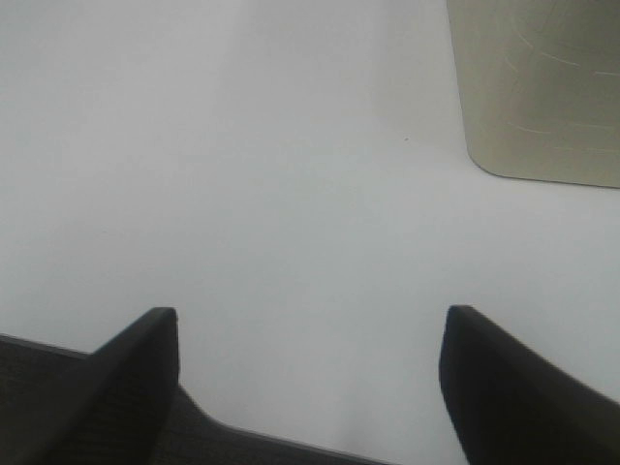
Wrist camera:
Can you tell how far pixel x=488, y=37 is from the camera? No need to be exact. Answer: Around 36 centimeters.
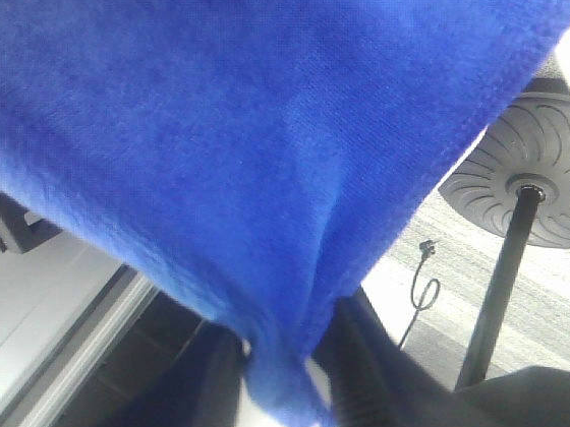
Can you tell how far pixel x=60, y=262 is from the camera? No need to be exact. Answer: Around 39 centimeters.
